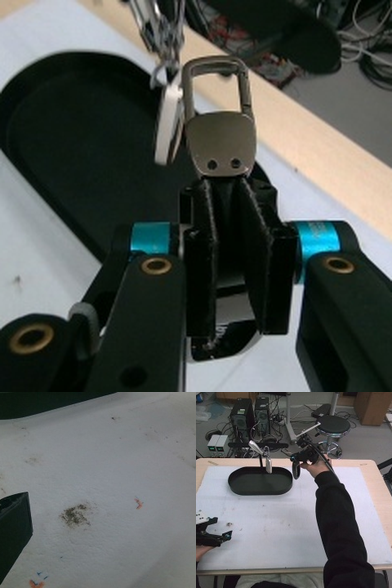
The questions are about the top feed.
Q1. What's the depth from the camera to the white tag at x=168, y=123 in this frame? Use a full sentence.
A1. In this image, the depth of the white tag at x=168, y=123 is roughly 236 mm.

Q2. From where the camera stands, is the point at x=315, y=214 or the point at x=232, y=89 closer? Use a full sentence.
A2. Out of the point at x=315, y=214 and the point at x=232, y=89, closest to the camera is the point at x=315, y=214.

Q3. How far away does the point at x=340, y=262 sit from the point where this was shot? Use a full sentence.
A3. The point at x=340, y=262 is at a depth of 73 mm.

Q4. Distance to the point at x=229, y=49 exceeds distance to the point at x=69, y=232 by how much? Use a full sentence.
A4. Compared with the point at x=69, y=232, the point at x=229, y=49 is farther from the lens by 1049 mm.

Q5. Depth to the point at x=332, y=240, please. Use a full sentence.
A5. Judging by eye, the point at x=332, y=240 is 84 mm from the camera.

